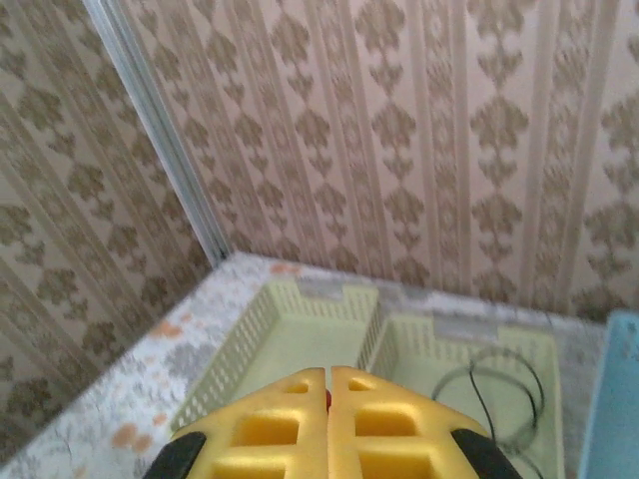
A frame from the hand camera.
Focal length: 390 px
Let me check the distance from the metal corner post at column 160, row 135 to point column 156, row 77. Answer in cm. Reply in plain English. Point column 156, row 77 lies at a distance from the metal corner post at column 160, row 135 of about 11.1 centimeters.
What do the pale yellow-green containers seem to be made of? They seem to be made of plastic.
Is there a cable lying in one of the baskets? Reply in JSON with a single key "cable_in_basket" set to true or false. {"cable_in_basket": true}
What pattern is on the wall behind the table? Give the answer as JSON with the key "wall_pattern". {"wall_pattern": "brown floral motifs and vertical stripes"}
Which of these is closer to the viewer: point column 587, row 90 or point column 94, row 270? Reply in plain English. Of point column 587, row 90 and point column 94, row 270, the shallower in depth is point column 587, row 90.
